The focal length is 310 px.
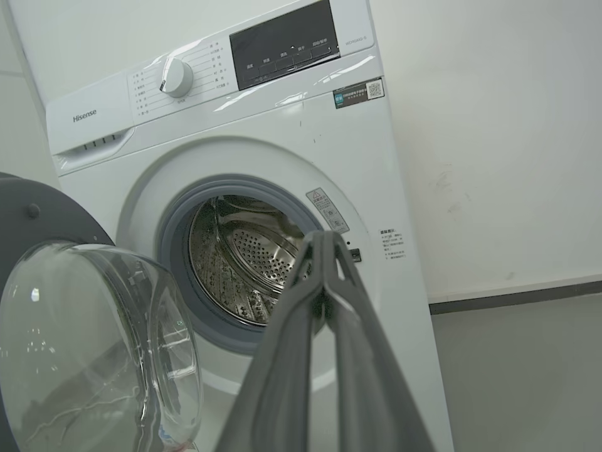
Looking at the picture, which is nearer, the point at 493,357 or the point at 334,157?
the point at 334,157

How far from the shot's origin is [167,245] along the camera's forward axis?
586 mm

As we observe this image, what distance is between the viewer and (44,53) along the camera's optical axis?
111.9 centimetres

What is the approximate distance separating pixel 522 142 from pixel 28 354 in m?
1.132

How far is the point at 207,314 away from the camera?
63.8 centimetres

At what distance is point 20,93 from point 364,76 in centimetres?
132.3

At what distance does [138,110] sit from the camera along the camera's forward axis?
50.0cm

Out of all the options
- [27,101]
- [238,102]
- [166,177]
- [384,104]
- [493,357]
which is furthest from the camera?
[27,101]

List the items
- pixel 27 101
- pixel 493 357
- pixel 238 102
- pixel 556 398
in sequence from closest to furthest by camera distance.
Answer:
pixel 238 102 → pixel 556 398 → pixel 493 357 → pixel 27 101

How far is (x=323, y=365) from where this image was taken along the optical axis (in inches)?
20.68

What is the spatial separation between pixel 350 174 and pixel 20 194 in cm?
39.0

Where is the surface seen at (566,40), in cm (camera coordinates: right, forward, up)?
(71.3, 75.6, 49.9)

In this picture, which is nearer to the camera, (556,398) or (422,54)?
(556,398)

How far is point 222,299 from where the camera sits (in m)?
0.681

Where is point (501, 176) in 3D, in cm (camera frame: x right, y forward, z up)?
(61.2, 90.2, 15.1)

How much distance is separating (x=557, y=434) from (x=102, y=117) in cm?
103.4

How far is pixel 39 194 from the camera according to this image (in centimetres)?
37.4

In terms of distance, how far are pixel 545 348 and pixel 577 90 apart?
2.354ft

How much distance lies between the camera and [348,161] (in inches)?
16.89

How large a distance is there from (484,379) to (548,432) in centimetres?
18.0

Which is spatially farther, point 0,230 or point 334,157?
point 334,157

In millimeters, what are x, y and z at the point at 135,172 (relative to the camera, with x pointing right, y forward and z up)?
(-275, 529, 90)

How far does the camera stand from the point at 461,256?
3.295 feet
